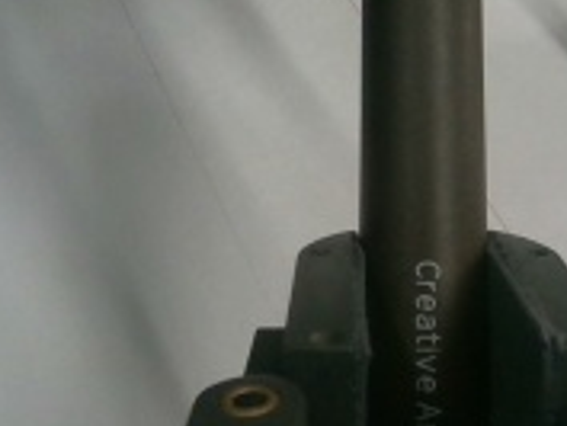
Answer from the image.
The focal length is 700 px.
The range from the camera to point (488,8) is 31.5 cm.
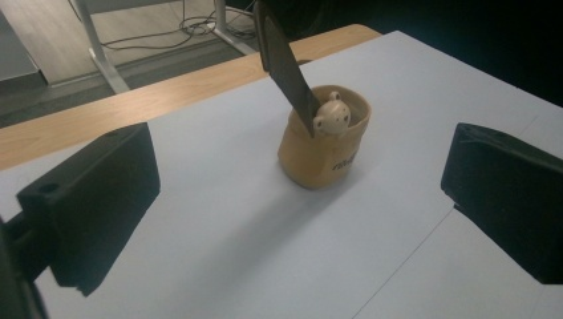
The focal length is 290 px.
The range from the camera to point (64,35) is 165.9 cm.
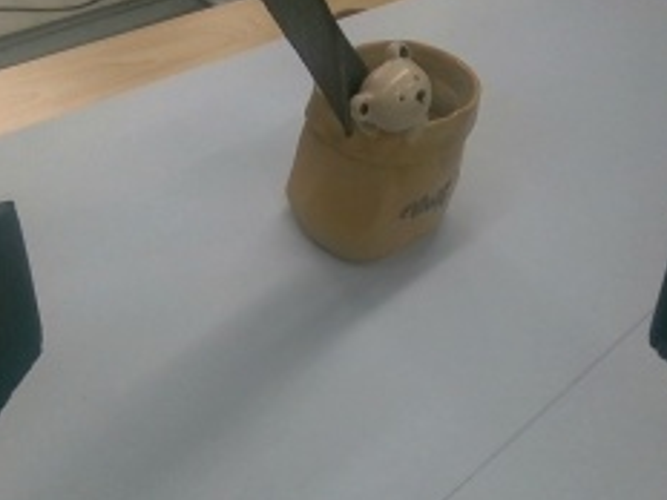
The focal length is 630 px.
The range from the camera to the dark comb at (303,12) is 19.3 cm.
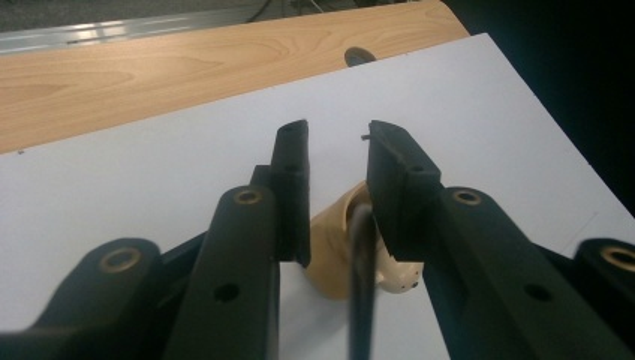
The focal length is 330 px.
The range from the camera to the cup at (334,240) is 20.5 cm.
